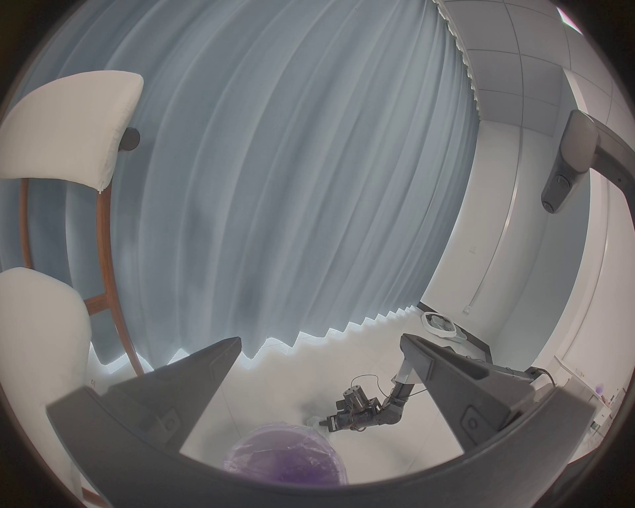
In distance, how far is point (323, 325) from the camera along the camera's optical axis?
0.875 meters

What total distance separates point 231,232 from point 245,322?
0.330m

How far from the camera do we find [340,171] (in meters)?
0.544

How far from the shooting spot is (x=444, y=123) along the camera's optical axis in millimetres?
743

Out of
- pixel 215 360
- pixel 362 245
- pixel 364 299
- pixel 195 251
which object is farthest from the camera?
pixel 364 299

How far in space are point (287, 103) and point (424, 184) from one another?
2.860ft

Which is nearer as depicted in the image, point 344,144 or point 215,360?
point 215,360

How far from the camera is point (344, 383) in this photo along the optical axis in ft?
2.262

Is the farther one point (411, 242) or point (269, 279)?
point (411, 242)

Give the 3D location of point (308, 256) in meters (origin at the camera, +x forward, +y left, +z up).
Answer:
(0.630, 0.035, -0.006)

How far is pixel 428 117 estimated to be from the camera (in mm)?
655

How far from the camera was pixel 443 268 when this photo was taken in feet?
5.416

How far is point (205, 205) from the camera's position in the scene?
1.119ft

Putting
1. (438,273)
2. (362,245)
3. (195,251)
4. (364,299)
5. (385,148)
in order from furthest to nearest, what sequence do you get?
(438,273) → (364,299) → (362,245) → (385,148) → (195,251)

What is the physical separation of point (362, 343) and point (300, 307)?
59.9 centimetres

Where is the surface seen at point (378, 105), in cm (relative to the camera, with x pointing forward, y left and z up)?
(48.7, -22.5, 55.0)

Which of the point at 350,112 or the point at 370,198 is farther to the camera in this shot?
the point at 370,198

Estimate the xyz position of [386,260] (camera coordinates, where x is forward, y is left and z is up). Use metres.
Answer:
(0.952, -0.397, -0.034)

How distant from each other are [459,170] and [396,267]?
1.044 m

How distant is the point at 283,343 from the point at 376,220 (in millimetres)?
735

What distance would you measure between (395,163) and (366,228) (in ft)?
1.043

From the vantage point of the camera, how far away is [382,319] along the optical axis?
1.380m

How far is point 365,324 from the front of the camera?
1.240 meters
